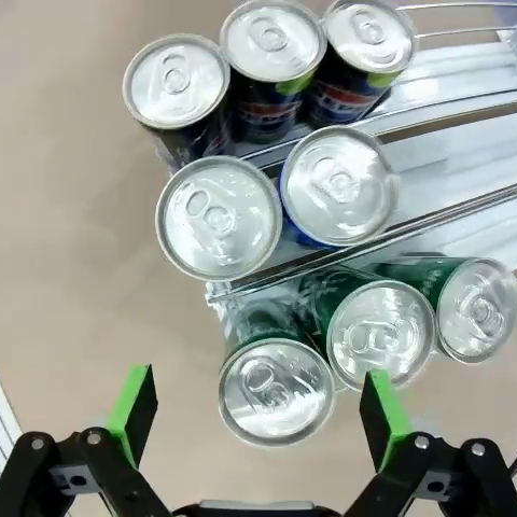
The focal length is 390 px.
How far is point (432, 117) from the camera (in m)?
0.29
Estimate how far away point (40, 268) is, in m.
0.30
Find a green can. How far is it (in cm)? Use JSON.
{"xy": [372, 322], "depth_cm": 16.1}
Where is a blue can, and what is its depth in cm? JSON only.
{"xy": [273, 43], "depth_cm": 16.9}
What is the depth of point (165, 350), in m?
0.30
